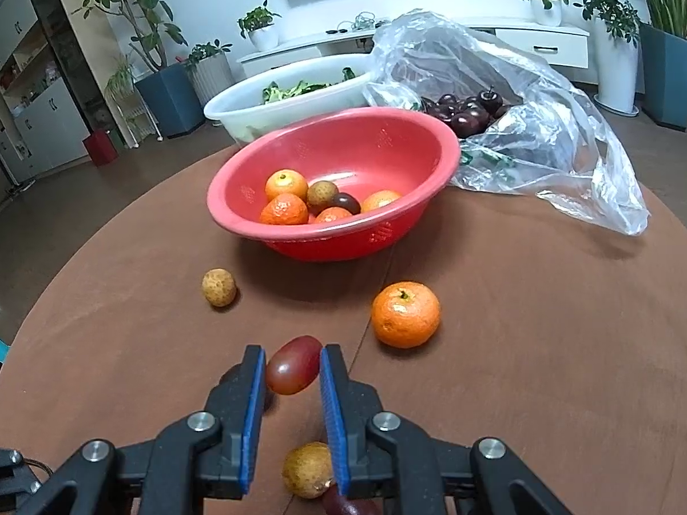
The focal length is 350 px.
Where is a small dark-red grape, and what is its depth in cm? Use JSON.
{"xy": [293, 365], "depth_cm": 12.4}
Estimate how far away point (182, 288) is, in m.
0.283
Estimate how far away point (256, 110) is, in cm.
31.7
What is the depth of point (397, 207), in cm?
18.1
